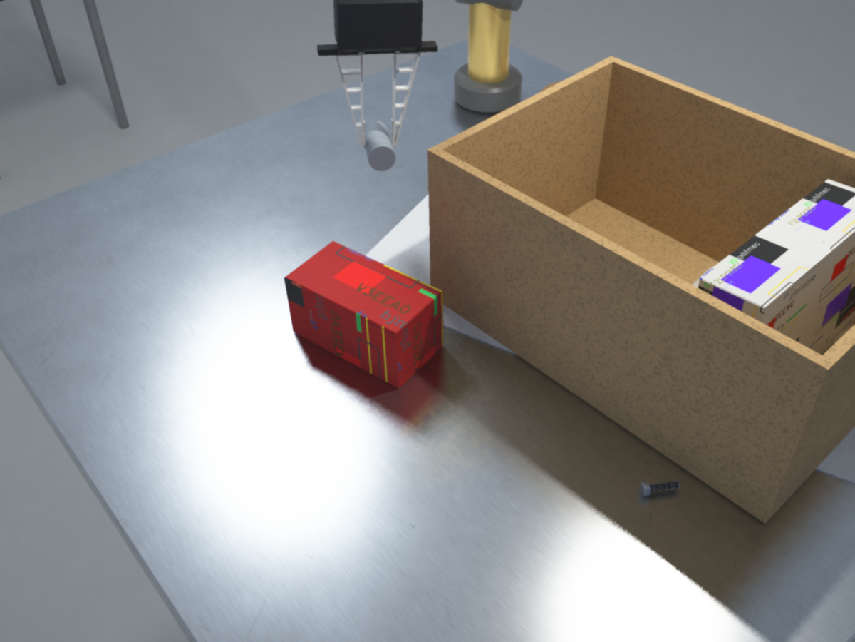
1. I'd like the distance from the camera to the bolt at pixel <657, 486>. [centimeters] No need to be exact. Answer in a sentence.
The photo places the bolt at pixel <657, 486> at a depth of 70 centimetres.
2. Quick one: depth of the spot at pixel <650, 62>, in centimeters? No need to be exact. Answer in a sentence.
The spot at pixel <650, 62> lies at roughly 274 centimetres from the camera.
3. What's the z-distance of the box at pixel <365, 312> from the camera, in centimeters? No need to be exact. Answer in a sentence.
From the lens, the box at pixel <365, 312> is about 77 centimetres away.
